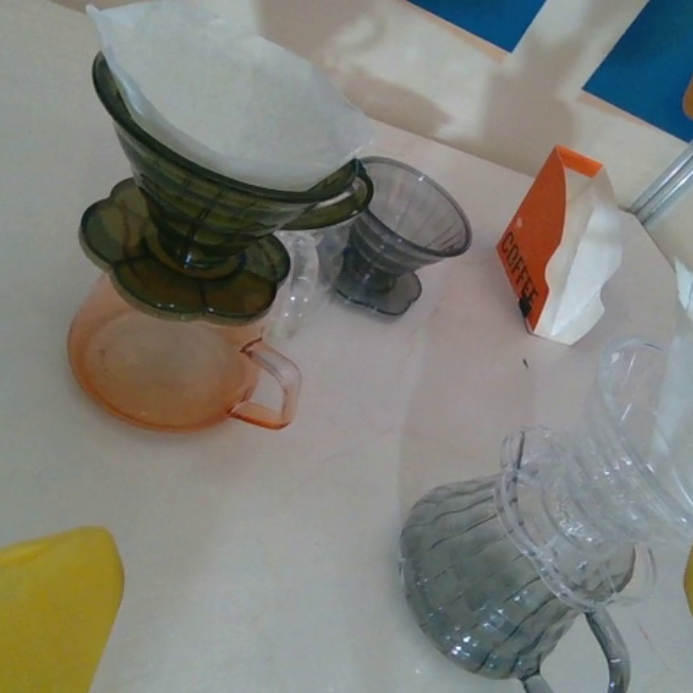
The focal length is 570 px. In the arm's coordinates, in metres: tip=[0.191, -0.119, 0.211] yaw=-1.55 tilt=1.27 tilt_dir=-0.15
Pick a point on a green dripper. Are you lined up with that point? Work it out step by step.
Green dripper: pixel (207, 202)
Where the gripper would land if lowered straight down: below the picture
Gap right in the picture ≈ -0.053 m
Gap up in the picture ≈ 0.144 m
Picture right, in the arm's axes = (cos(yaw), sin(yaw)) = (cos(-1.55), sin(-1.55)) = (0.021, -1.000)
Picture up, in the arm's axes = (-sin(yaw), cos(yaw)) = (1.000, 0.021)
Move = gap right * picture right + gap up * picture up = -0.053 * (0.021, -1.000) + 0.144 * (1.000, 0.021) = (0.143, 0.056) m
Target = tip + move = (0.191, -0.119) + (0.143, 0.056) = (0.334, -0.063) m
Distance to move = sqrt(0.143^2 + 0.056^2) = 0.154 m
Lined up (within 0.02 m)? 0.154 >= 0.02, so no
